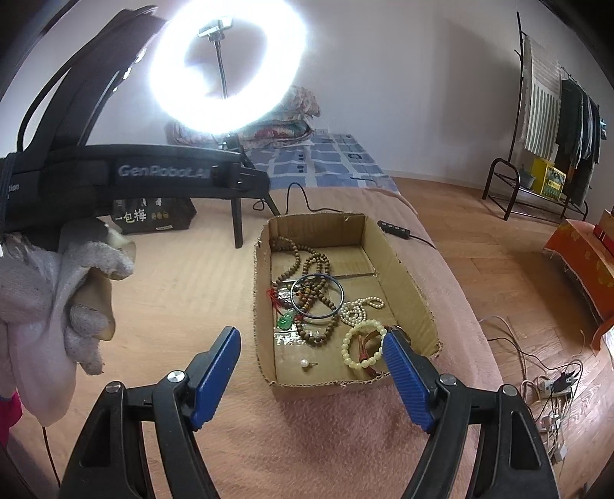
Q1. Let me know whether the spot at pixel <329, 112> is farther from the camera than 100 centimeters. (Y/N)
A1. Y

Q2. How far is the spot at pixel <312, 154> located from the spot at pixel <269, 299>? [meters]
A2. 0.829 meters

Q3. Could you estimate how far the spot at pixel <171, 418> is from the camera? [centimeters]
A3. 5.2 centimeters

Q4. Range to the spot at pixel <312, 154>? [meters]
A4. 0.938 meters

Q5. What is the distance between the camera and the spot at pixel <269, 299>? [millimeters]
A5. 301 millimeters

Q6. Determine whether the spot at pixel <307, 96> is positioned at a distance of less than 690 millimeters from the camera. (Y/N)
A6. N

